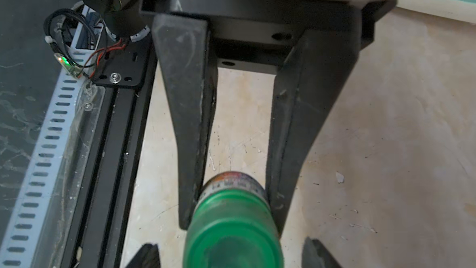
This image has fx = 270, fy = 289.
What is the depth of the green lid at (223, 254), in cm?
8.7
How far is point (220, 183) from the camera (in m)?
0.11
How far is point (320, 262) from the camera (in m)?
0.08
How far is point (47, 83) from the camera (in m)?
0.39
